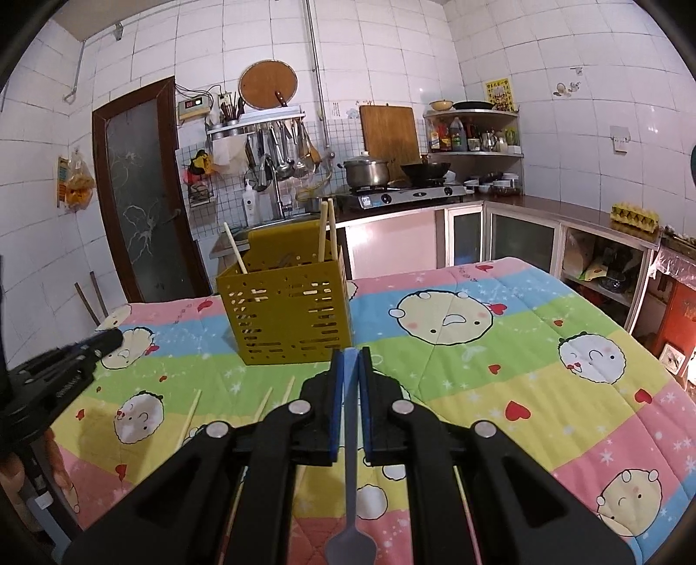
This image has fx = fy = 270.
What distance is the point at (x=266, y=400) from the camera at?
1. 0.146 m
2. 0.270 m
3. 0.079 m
2. 0.270 m
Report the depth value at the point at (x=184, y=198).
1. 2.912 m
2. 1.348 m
2. 1.348 m
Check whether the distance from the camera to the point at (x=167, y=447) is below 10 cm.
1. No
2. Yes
1. No
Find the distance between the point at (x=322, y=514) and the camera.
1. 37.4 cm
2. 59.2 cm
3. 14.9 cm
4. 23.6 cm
3. 14.9 cm
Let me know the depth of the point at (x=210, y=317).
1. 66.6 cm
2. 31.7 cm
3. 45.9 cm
3. 45.9 cm
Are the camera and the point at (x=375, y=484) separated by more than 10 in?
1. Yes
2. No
2. No
